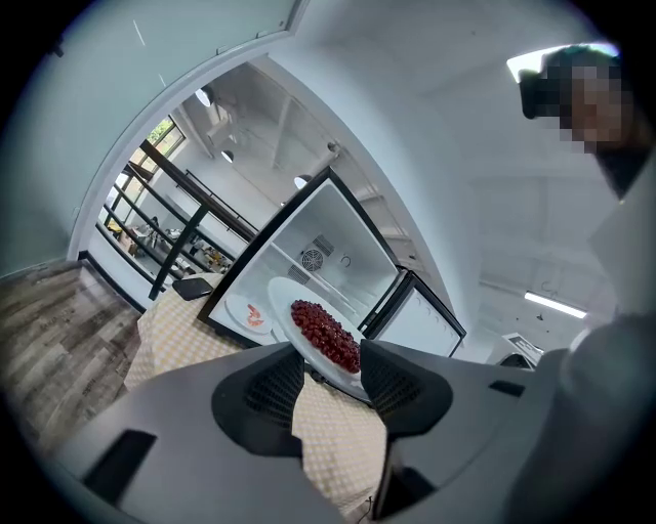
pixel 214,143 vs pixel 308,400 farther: pixel 214,143
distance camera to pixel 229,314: 32 centimetres
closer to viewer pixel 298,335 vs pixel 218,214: pixel 298,335
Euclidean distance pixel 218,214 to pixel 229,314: 86 centimetres
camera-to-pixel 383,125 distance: 120 centimetres
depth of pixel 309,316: 11 centimetres
